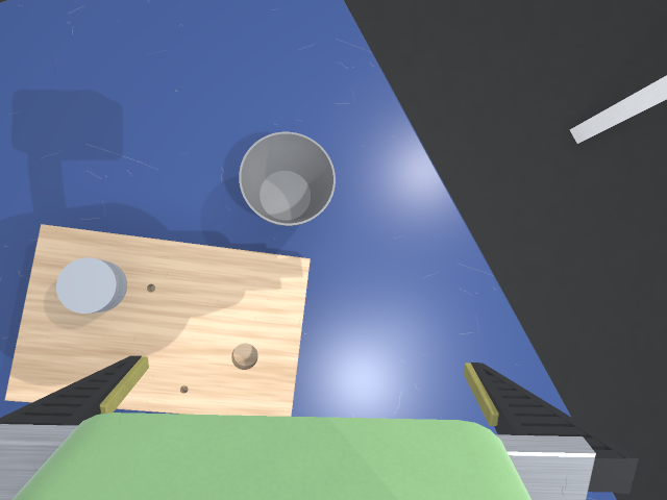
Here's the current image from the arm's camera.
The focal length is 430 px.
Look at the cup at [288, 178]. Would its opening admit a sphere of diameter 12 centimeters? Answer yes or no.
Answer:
No
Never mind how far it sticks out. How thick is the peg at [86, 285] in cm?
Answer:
~4 centimeters
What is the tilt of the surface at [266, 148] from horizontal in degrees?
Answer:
~80 degrees
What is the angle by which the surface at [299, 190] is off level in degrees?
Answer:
~0 degrees
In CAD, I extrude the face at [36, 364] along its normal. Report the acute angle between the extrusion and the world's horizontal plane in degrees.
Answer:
~90 degrees
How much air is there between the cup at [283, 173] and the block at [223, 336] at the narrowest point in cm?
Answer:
~2 centimeters
